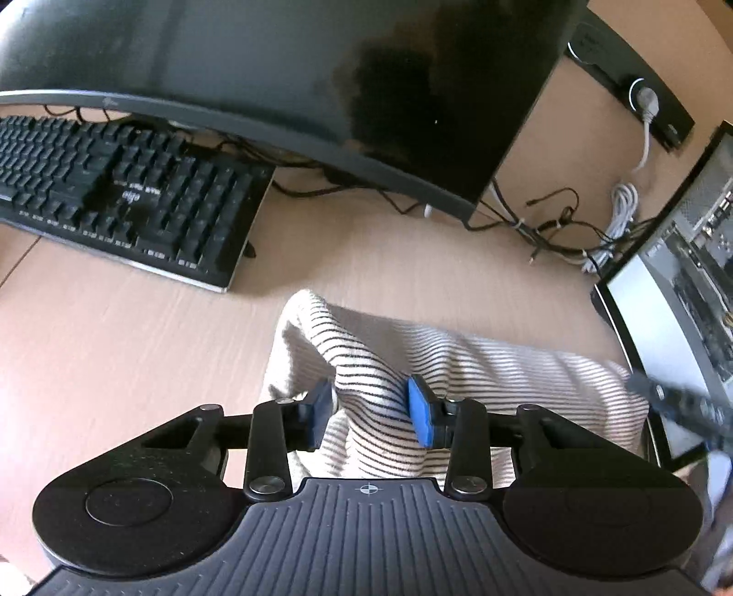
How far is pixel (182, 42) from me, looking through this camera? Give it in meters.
0.192 meters.
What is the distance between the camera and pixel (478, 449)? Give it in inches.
2.9 inches.
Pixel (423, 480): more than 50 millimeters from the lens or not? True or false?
True.
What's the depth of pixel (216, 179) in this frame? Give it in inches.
10.3 inches.
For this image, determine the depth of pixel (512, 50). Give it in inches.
7.4 inches.
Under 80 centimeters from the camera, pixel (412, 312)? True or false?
True.
